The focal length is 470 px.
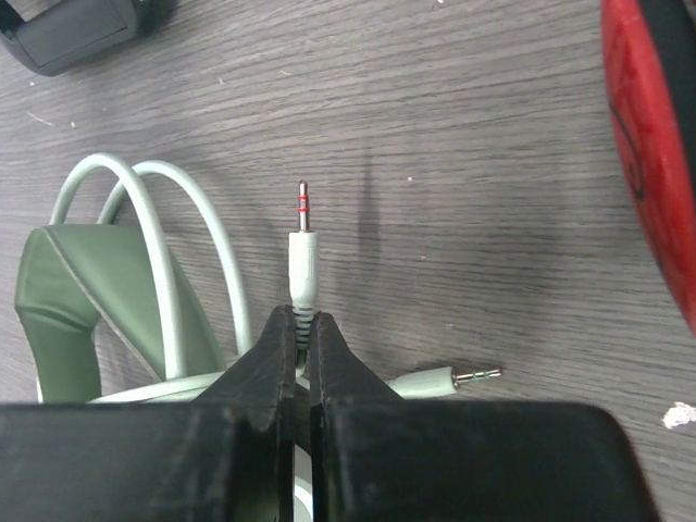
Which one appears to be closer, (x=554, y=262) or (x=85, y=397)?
(x=554, y=262)

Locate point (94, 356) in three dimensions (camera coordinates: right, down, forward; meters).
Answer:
(-0.142, 0.053, 0.251)

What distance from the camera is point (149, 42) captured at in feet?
0.710

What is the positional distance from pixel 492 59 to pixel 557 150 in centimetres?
3.2

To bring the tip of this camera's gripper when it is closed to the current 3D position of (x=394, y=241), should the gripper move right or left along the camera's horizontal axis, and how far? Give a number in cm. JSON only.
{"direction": "right", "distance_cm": 2.9}

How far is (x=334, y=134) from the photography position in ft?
0.552

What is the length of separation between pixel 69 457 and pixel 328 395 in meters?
0.054

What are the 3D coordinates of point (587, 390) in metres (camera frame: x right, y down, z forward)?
(0.066, 0.036, 0.135)

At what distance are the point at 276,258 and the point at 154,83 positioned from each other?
0.108 meters

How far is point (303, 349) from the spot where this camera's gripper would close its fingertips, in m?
0.033

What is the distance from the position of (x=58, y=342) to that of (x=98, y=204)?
0.080m

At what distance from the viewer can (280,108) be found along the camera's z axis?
0.180 meters

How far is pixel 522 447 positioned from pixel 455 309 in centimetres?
12.2

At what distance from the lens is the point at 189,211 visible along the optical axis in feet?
0.711

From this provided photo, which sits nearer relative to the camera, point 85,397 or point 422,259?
point 422,259

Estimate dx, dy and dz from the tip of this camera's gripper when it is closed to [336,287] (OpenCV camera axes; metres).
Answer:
(0.009, -0.010, 0.028)

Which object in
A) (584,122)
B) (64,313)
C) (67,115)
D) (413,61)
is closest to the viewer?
(584,122)

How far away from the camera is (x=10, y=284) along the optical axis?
0.348 meters

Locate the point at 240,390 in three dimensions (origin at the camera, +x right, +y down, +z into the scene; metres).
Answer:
(-0.019, 0.023, 0.083)

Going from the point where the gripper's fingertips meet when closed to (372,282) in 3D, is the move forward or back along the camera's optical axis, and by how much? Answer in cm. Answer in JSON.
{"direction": "forward", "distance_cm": 2.0}

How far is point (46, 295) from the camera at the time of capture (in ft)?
0.754

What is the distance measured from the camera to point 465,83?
14.2cm

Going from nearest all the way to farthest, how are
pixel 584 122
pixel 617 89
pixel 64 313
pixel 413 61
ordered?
1. pixel 617 89
2. pixel 584 122
3. pixel 413 61
4. pixel 64 313

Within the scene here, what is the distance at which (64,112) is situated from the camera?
268mm

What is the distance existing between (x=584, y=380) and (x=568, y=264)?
0.033m

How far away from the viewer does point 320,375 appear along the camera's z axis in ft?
0.300

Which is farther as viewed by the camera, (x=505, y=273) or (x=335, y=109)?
(x=335, y=109)
